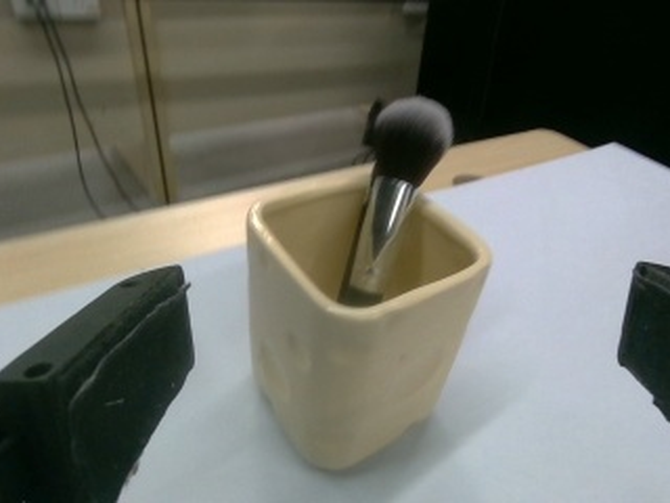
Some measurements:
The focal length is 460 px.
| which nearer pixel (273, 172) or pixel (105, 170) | pixel (105, 170) |
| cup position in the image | (367, 336) |
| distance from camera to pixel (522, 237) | 38.7cm |
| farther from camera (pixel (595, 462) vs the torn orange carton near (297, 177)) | not in frame |
